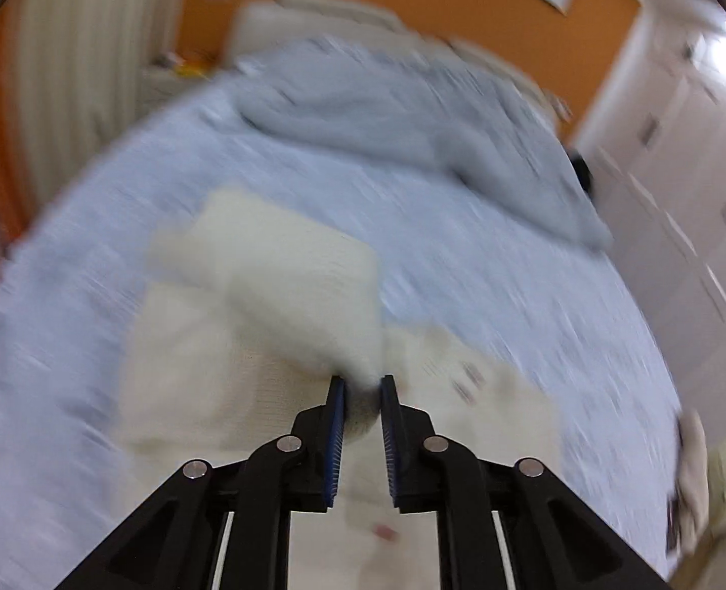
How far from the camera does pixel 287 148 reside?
0.681 metres

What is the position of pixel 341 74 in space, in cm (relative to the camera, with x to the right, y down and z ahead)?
(-7.0, -74.5, 85.8)

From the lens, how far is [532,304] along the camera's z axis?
0.567m

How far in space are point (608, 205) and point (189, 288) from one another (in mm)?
2351

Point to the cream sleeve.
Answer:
[286, 279]

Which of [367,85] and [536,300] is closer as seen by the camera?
[536,300]

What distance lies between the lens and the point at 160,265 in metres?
0.355

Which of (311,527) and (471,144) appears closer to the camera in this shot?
(311,527)

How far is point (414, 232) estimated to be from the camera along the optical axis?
591 millimetres

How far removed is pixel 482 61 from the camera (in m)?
1.230

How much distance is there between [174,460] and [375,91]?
105.6 cm

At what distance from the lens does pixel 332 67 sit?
2.840ft

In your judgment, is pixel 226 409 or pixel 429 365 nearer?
pixel 226 409

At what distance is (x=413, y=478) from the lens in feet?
0.221

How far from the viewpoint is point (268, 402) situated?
0.265 meters

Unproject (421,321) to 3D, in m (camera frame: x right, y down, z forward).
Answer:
(0.083, 0.037, 0.438)

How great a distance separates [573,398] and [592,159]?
85.82 inches

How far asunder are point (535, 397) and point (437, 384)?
17.7 centimetres
